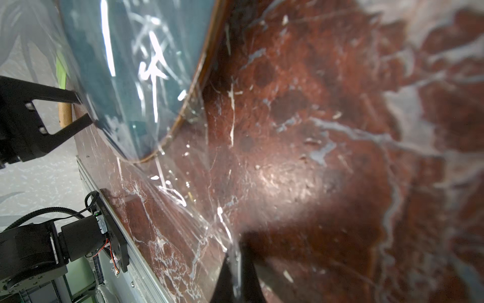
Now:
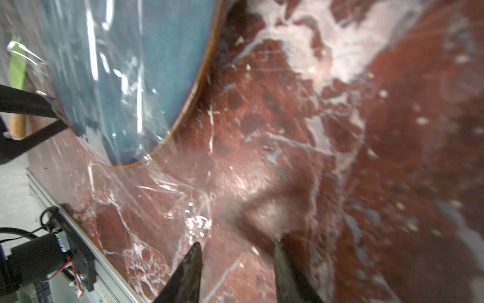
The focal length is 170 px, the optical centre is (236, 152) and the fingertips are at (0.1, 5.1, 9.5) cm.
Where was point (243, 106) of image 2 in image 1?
[277, 81]
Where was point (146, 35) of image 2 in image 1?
out of view
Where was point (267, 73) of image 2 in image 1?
[316, 23]
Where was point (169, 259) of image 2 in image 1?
[188, 260]
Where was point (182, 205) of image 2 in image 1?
[199, 207]
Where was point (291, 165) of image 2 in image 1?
[351, 167]
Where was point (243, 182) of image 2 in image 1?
[273, 186]
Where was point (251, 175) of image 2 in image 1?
[285, 178]
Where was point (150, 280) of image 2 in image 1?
[172, 276]
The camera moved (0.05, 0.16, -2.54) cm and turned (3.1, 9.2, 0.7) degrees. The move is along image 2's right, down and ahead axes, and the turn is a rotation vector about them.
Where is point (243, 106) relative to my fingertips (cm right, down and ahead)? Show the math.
In image 1: (277, 81)
Lens distortion: small
Without the rotation = (277, 81) rotated by (-3.1, -9.2, -0.7) degrees = (248, 93)
Parallax in y = 93 - 106 = -13 px
Pixels from centre = 93 - 152 = -59 px
Depth = (focal length * move down - pixels from centre * move ahead) / parallax = (170 * 0.16 - (-59) * (-2.54)) / (-13) = (27.2 - 149.86) / (-13) = -122.66 / (-13) = 9.4 cm
Right of the camera ~ 0.4 cm
Down from the camera ~ -2.4 cm
From the fingertips = (right, down, depth) - fingertips = (0.4, -2.4, 9.4) - (0.1, 5.1, 9.5) = (0.3, -7.5, -0.1) cm
Would closing now pinch that exact spot? no
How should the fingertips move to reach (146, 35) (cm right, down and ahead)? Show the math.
In image 1: out of view, so can't triangulate
Depth by eye ~ 9.1 cm
Right of the camera ~ -4.8 cm
Down from the camera ~ -5.9 cm
From the fingertips = (right, down, depth) - fingertips = (-4.8, -5.9, 9.1) - (0.1, 5.1, 9.5) = (-4.9, -11.0, -0.4) cm
Would closing now pinch that exact spot? no
